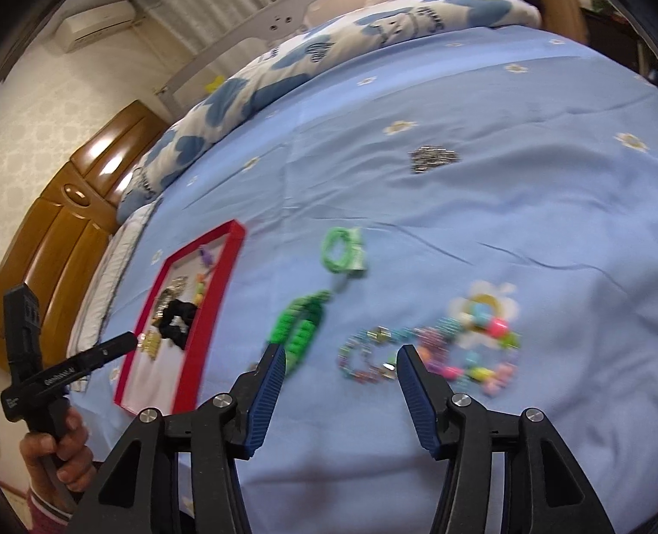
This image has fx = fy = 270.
[request] distance from camera to the spot at x=163, y=402 (cm)?
[reply] about 24.9 cm
[request] How far do you reckon the spot at x=472, y=329 is from the spot at x=536, y=116 (cm)?
[reply] about 30.1 cm
[request] The spot at x=536, y=116 nearer to the lens than the spot at x=409, y=332?
[reply] nope
[request] What distance separates the spot at x=354, y=163 from the camera (cm)?
[reply] about 32.8 cm
[request] Please tell me the depth of the spot at x=391, y=285 as seen from the camera. Use cm.
[reply] about 19.7 cm
[request] Estimate the distance that separates the spot at x=163, y=402 and the spot at x=391, y=285. Use cm.
[reply] about 30.0 cm
[request] Next: depth of the spot at x=242, y=351 minus depth of the spot at x=472, y=329. Use cm.
[reply] about 9.1 cm
